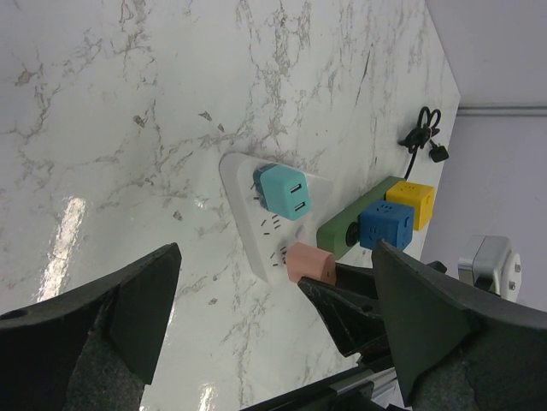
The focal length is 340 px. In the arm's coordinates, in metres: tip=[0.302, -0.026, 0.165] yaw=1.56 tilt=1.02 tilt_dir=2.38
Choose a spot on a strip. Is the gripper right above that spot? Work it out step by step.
Strip: pixel (242, 193)
Going straight down, the gripper lands at: (121, 203)
Error right in the picture ≈ 0.100 m
Error up in the picture ≈ -0.003 m
Picture right, in the arm's axes = (cos(yaw), sin(yaw)) = (cos(1.56), sin(1.56)) = (0.011, 1.000)
Picture up, in the arm's axes = (-sin(yaw), cos(yaw)) = (-1.000, 0.011)
Move = error right · picture right + error up · picture up = 0.100 · (0.011, 1.000) + (-0.003) · (-1.000, 0.011) = (0.004, 0.100) m
New position = tip + move = (0.302, -0.026) + (0.004, 0.100) = (0.306, 0.074) m
Length of the move = √(0.004² + 0.100²) = 0.100 m
Lined up (within 0.02 m)? 0.100 ≥ 0.02, so no
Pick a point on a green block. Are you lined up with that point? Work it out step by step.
Green block: pixel (338, 235)
Going straight down, the gripper lands at: (121, 203)
Error right in the picture ≈ 0.280 m
Error up in the picture ≈ -0.086 m
Picture right, in the arm's axes = (cos(yaw), sin(yaw)) = (cos(1.56), sin(1.56)) = (0.011, 1.000)
Picture up, in the arm's axes = (-sin(yaw), cos(yaw)) = (-1.000, 0.011)
Move = error right · picture right + error up · picture up = 0.280 · (0.011, 1.000) + (-0.086) · (-1.000, 0.011) = (0.089, 0.279) m
New position = tip + move = (0.302, -0.026) + (0.089, 0.279) = (0.391, 0.253) m
Length of the move = √(0.089² + 0.279²) = 0.293 m
Lined up (within 0.02 m)? 0.293 ≥ 0.02, so no
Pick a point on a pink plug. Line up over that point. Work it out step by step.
Pink plug: pixel (309, 262)
Going straight down, the gripper lands at: (121, 203)
Error right in the picture ≈ 0.147 m
Error up in the picture ≈ -0.072 m
Picture right, in the arm's axes = (cos(yaw), sin(yaw)) = (cos(1.56), sin(1.56)) = (0.011, 1.000)
Picture up, in the arm's axes = (-sin(yaw), cos(yaw)) = (-1.000, 0.011)
Move = error right · picture right + error up · picture up = 0.147 · (0.011, 1.000) + (-0.072) · (-1.000, 0.011) = (0.074, 0.146) m
New position = tip + move = (0.302, -0.026) + (0.074, 0.146) = (0.376, 0.120) m
Length of the move = √(0.074² + 0.146²) = 0.164 m
Already lined up (within 0.02 m)? 0.164 ≥ 0.02, so no
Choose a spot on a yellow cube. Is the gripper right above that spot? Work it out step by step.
Yellow cube: pixel (410, 204)
Going straight down, the gripper lands at: (121, 203)
Error right in the picture ≈ 0.414 m
Error up in the picture ≈ -0.056 m
Picture right, in the arm's axes = (cos(yaw), sin(yaw)) = (cos(1.56), sin(1.56)) = (0.011, 1.000)
Picture up, in the arm's axes = (-sin(yaw), cos(yaw)) = (-1.000, 0.011)
Move = error right · picture right + error up · picture up = 0.414 · (0.011, 1.000) + (-0.056) · (-1.000, 0.011) = (0.061, 0.413) m
New position = tip + move = (0.302, -0.026) + (0.061, 0.413) = (0.363, 0.387) m
Length of the move = √(0.061² + 0.413²) = 0.417 m
Lined up (within 0.02 m)? 0.417 ≥ 0.02, so no
